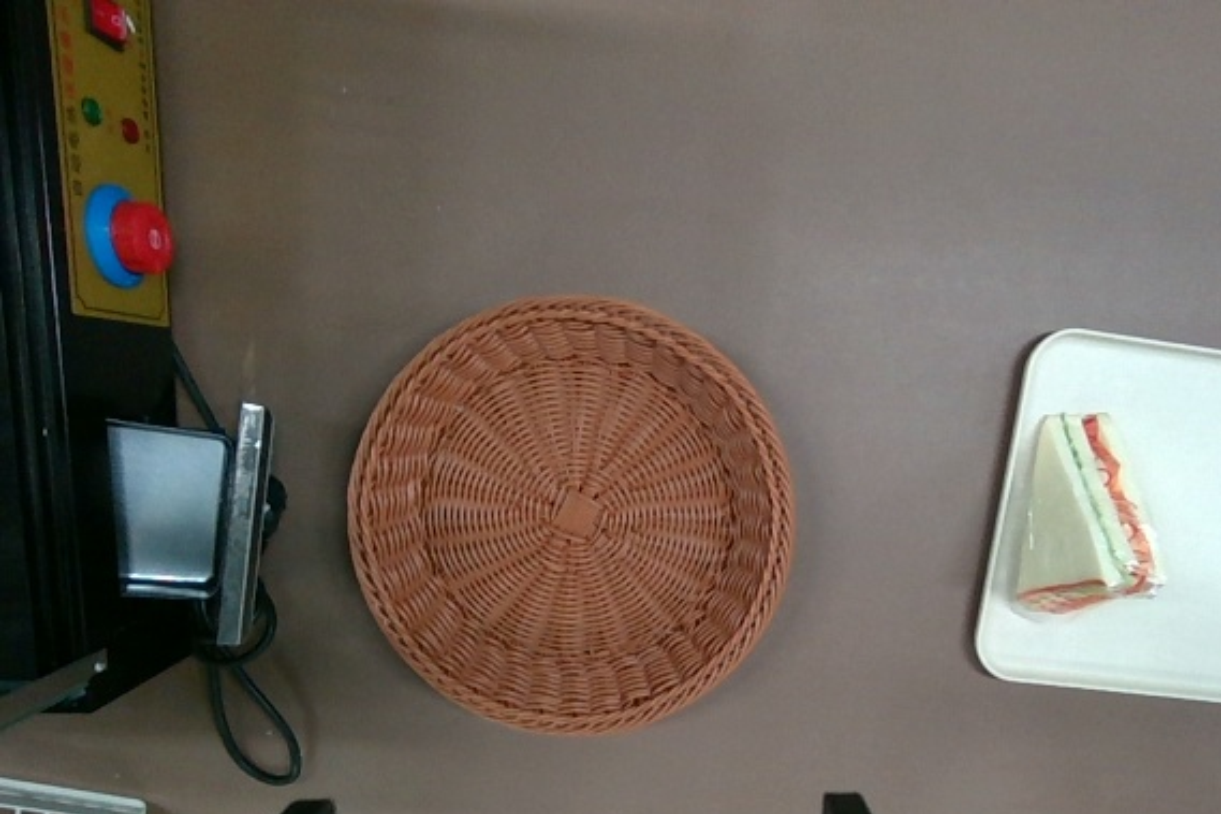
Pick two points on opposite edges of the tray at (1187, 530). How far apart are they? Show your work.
Actual size: about 27.0 cm
Edges: (1171, 696), (1206, 348)
Apparent size = sqrt((1206 - 1171)^2 + (696 - 348)^2) = 350 px
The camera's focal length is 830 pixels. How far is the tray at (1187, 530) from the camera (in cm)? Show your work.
Distance = focal length * actual size / apparent size = 830 * 27.0 / 350 = 64.0 cm
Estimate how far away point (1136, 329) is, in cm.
60.8
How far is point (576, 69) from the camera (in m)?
0.557
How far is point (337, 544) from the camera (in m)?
0.598
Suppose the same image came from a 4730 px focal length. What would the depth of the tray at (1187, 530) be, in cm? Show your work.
Distance = focal length * actual size / apparent size = 4730 * 27.0 / 350 = 364.9 cm
